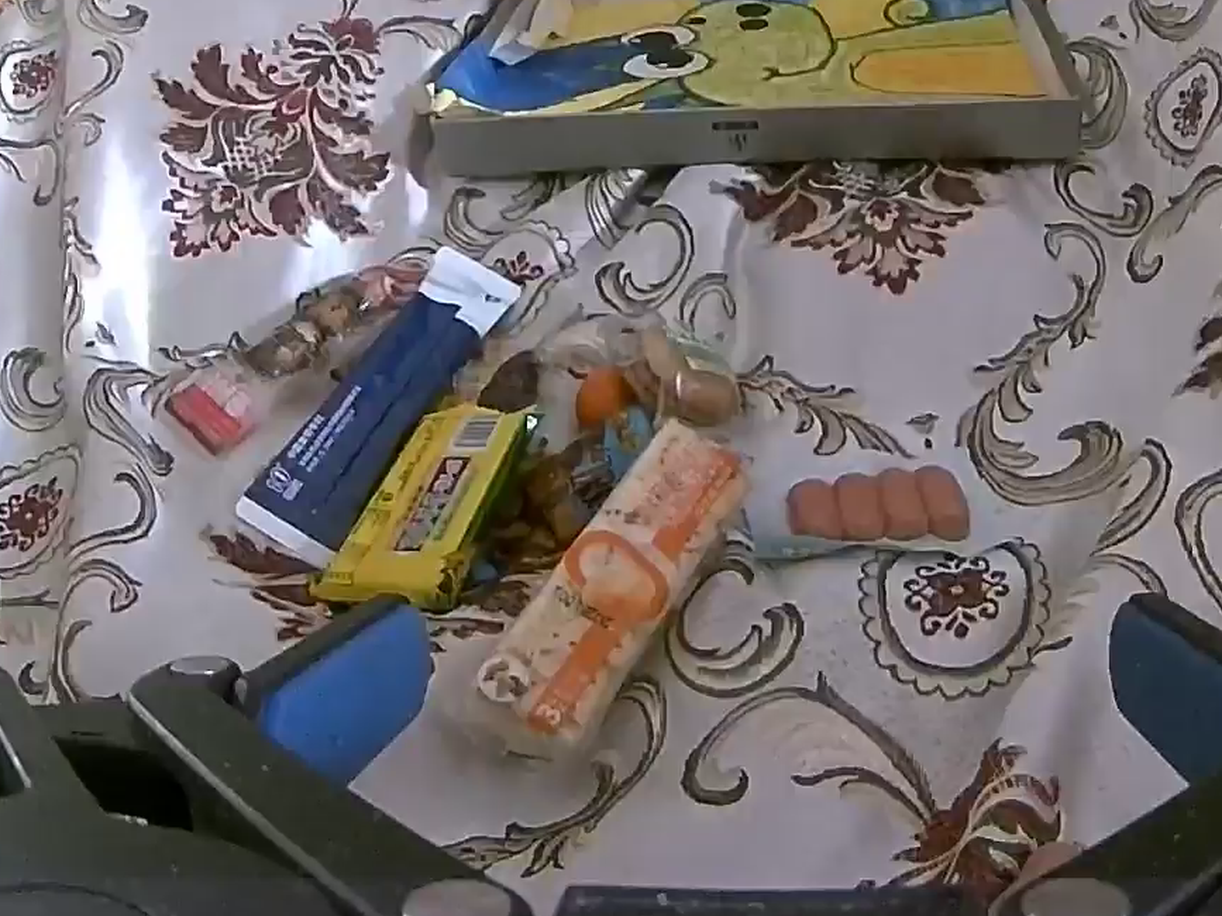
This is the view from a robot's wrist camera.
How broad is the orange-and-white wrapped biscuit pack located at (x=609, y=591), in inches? 1.4 in
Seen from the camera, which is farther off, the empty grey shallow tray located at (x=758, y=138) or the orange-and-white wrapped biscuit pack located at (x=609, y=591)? the empty grey shallow tray
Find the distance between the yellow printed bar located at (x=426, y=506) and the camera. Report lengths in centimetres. 36.0 cm
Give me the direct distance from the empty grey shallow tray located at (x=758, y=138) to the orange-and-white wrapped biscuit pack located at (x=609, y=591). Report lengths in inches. 11.6 in
